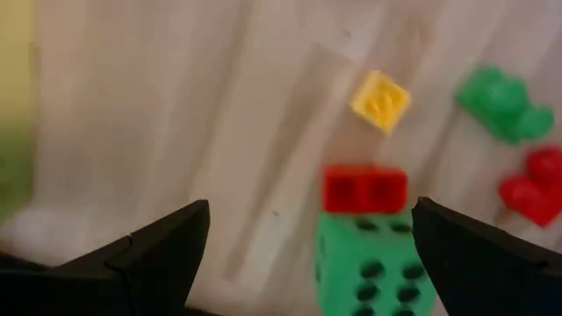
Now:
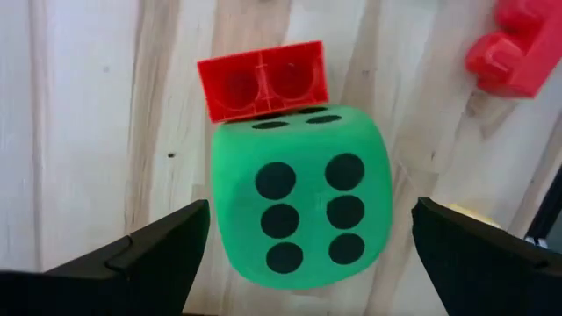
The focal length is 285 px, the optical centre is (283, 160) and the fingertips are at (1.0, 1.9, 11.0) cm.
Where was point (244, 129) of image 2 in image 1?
[349, 225]
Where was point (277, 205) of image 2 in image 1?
[369, 287]
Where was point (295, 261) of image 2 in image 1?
out of view
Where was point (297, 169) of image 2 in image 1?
[384, 263]
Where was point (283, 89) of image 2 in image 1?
[374, 200]
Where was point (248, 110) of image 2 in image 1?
[350, 209]
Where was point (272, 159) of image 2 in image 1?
[369, 254]
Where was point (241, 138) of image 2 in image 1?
[348, 232]
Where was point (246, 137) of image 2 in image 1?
[351, 232]
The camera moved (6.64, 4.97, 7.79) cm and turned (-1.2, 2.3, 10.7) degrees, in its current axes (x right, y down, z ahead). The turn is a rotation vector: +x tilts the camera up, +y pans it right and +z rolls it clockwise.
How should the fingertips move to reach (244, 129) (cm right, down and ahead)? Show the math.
Same point in image 1: (349, 225)
Lens distortion: small
Corrected for the turn = (349, 225) rotated by (1.2, -2.3, -10.7) degrees = (347, 206)
Disparity in x = 347 − 244 = 103 px
Pixels from centre = 347 − 283 = 64 px
Depth = (focal length × move right − pixels from centre × move ahead) / disparity = (285 × 6.64 − 64 × 7.79) / 103 = (1892.4 − 498.56) / 103 = 1393.84 / 103 = 13.5 cm
Right of the camera = (x − centre x) × depth / focal length = (244 − 283) × 13.5 / 285 = -1.8 cm
Down from the camera = (y − centre y) × depth / focal length = (129 − 160) × 13.5 / 285 = -1.5 cm
From the fingertips = (right, down, depth) − fingertips = (-1.8, -1.5, 13.5) − (1.0, 1.9, 11.0) = (-2.8, -3.4, 2.5) cm
Between the fingers? no
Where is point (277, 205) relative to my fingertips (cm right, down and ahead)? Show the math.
Same point in image 1: (369, 287)
Lens distortion: small
Corrected for the turn = (369, 287) rotated by (1.2, -2.3, -10.7) degrees = (377, 262)
Disparity in x = 377 − 277 = 100 px
Pixels from centre = 377 − 283 = 94 px
Depth = (focal length × move right − pixels from centre × move ahead) / disparity = (285 × 6.64 − 94 × 7.79) / 100 = (1892.4 − 732.26) / 100 = 1160.14 / 100 = 11.6 cm
Right of the camera = (x − centre x) × depth / focal length = (277 − 283) × 11.6 / 285 = -0.2 cm
Down from the camera = (y − centre y) × depth / focal length = (205 − 160) × 11.6 / 285 = 1.8 cm
From the fingertips = (right, down, depth) − fingertips = (-0.2, 1.8, 11.6) − (1.0, 1.9, 11.0) = (-1.2, -0.1, 0.6) cm
Between the fingers? maybe
